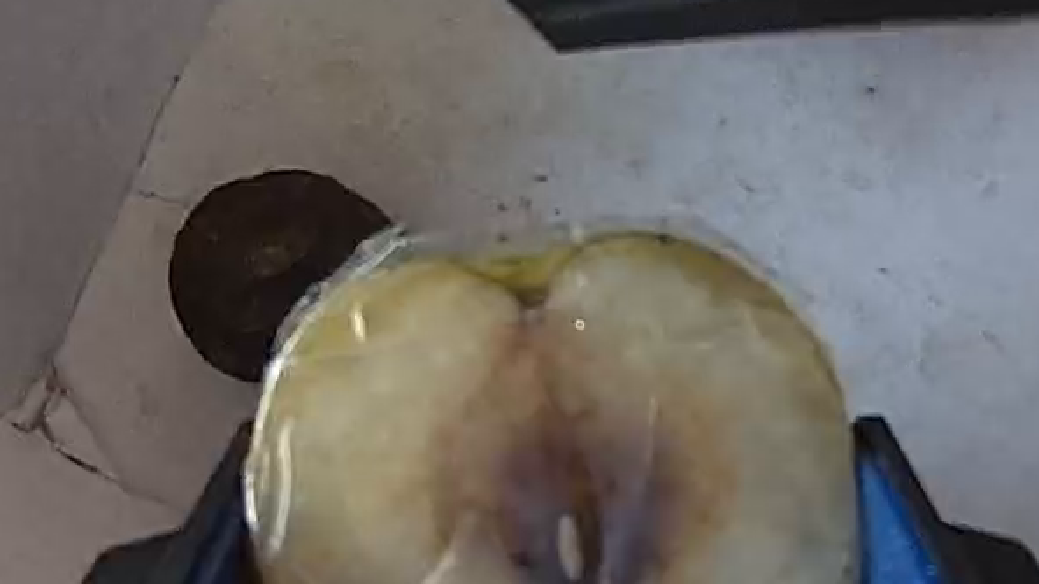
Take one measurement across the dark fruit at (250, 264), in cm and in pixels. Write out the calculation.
Real size ≈ 3.6 cm
Edges: (188, 338), (325, 175)
Size in pixels = √((325 - 188)² + (338 - 175)²) = 213 px
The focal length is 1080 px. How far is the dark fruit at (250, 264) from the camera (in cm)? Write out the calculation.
Depth = focal length · real size / size in pixels = 1080 · 3.6 / 213 = 18.3 cm
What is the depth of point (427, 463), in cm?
9.9
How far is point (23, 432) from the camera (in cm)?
18.6
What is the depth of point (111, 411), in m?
0.19
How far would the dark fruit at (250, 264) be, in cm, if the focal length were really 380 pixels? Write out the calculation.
Depth = focal length · real size / size in pixels = 380 · 3.6 / 213 = 6.4 cm
